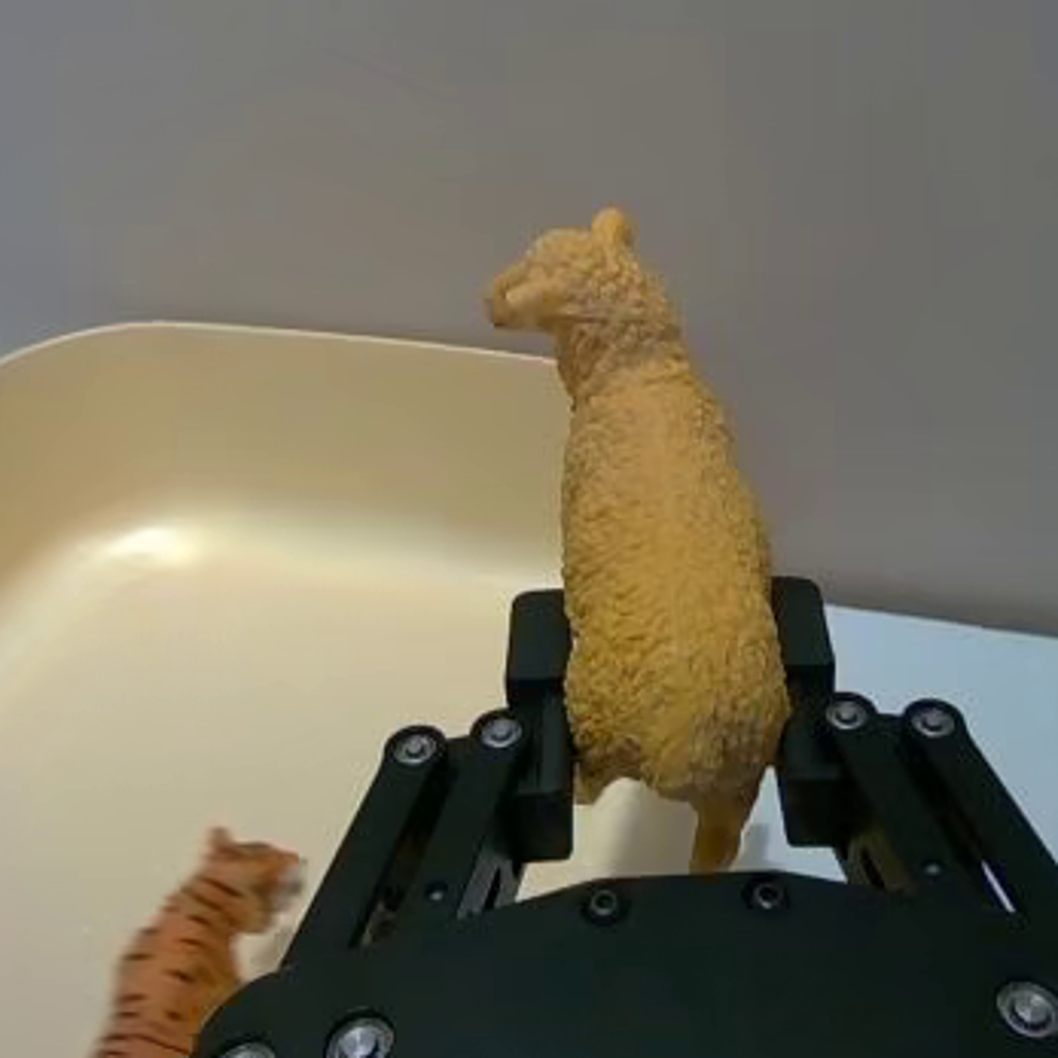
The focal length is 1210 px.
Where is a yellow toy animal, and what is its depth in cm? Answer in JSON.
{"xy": [678, 705], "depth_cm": 15.1}
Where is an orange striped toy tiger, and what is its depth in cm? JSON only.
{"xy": [175, 974], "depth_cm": 24.2}
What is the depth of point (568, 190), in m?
0.327
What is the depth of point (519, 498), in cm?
38.3
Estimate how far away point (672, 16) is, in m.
0.289
